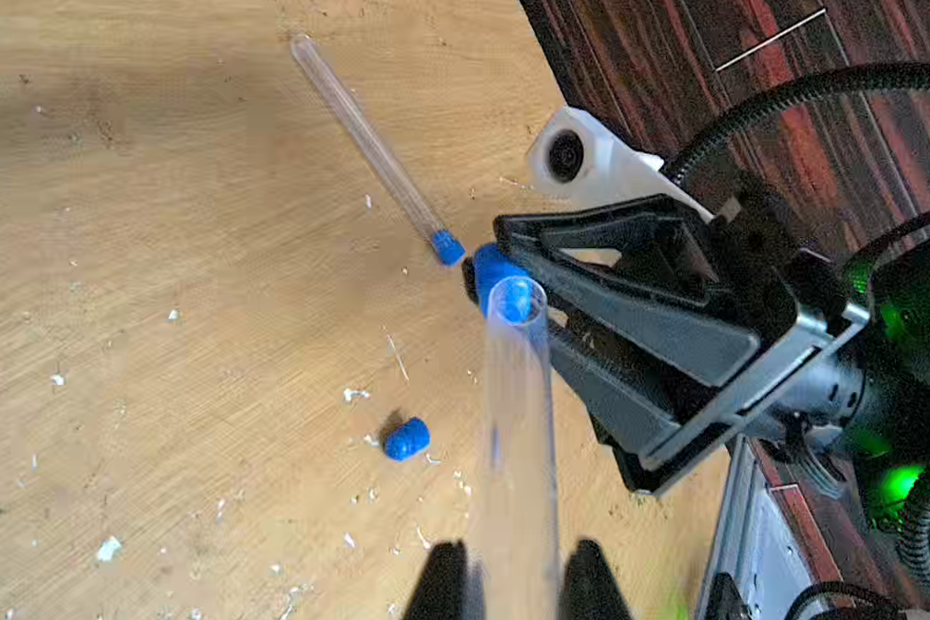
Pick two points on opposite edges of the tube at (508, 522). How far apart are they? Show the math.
True size ≈ 1.3 cm
Edges: (472, 524), (557, 521)
Size in pixels = √((557 − 472)² + (524 − 521)²) = 85 px
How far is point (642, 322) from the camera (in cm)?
17.8
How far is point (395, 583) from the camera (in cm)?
29.7
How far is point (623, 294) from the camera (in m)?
0.18
